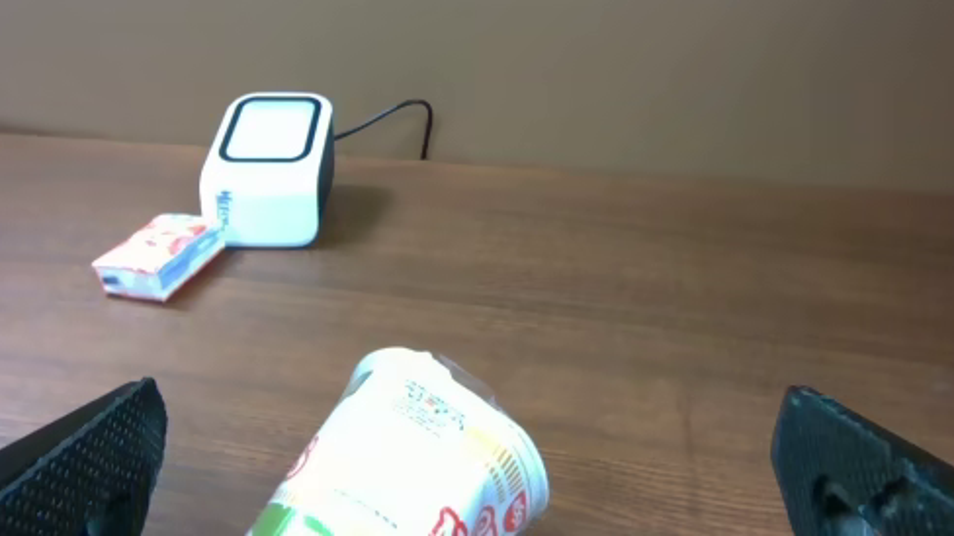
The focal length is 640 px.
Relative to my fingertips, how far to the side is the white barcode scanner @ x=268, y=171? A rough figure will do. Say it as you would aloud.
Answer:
one hundred fifty-four millimetres left
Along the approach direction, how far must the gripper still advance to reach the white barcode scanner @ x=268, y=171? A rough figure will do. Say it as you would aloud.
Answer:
three hundred sixty-eight millimetres
